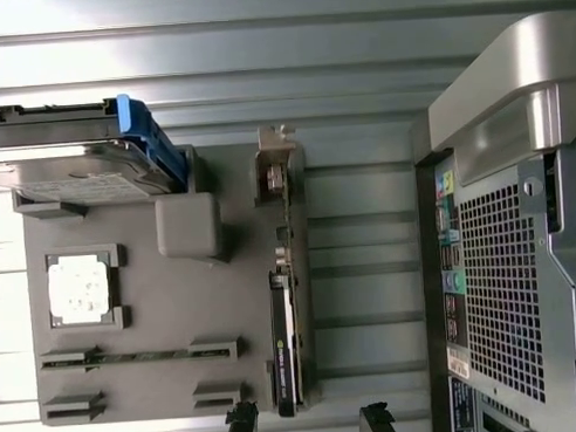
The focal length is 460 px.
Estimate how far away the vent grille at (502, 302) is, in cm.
26.1
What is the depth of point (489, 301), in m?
0.276
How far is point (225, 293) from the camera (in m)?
0.357
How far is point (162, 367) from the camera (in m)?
0.356
